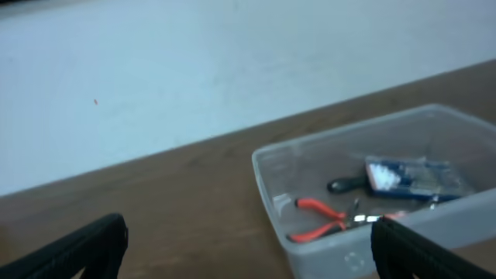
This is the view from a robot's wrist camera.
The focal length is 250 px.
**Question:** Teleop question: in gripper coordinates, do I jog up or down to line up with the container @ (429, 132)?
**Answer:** Down.

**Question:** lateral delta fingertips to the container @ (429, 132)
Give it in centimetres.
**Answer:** 29.2 cm to the right.

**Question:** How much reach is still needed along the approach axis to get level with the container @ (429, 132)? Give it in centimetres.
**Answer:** 29.9 cm.

